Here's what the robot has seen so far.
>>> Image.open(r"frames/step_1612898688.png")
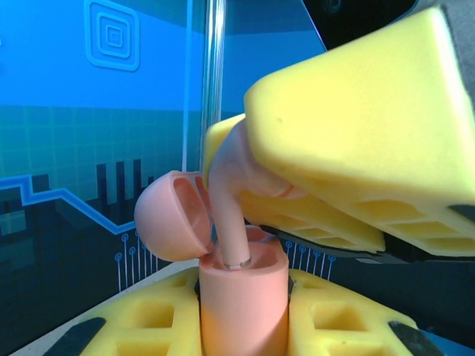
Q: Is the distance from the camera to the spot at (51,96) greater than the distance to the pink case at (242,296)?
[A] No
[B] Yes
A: B
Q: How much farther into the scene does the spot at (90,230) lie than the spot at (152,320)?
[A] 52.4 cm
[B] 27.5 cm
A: A
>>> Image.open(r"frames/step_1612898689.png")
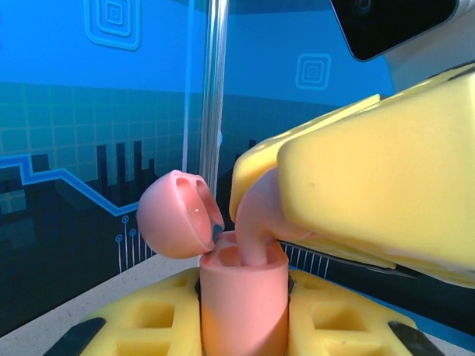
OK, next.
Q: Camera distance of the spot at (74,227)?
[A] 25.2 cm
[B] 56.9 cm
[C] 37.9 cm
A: B
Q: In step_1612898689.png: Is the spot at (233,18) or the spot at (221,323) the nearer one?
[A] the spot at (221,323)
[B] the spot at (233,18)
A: A
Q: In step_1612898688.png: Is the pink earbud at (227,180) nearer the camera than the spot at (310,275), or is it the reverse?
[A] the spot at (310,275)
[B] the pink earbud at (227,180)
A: B
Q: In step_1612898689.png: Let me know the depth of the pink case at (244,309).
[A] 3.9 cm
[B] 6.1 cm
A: B
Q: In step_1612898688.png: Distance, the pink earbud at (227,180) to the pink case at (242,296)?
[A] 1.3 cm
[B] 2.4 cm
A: B
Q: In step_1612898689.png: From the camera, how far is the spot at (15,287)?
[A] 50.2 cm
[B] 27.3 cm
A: A
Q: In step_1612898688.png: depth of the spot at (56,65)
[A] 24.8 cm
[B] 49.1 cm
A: B
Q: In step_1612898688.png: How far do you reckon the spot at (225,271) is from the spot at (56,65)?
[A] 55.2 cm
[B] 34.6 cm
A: A
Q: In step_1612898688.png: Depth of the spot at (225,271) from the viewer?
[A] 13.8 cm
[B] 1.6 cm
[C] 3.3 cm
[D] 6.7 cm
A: D
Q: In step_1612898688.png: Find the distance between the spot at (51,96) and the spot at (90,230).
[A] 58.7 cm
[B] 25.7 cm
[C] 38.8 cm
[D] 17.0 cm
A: B
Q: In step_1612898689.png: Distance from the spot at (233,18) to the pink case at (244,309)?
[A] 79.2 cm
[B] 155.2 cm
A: A
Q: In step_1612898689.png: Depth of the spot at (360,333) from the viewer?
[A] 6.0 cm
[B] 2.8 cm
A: A
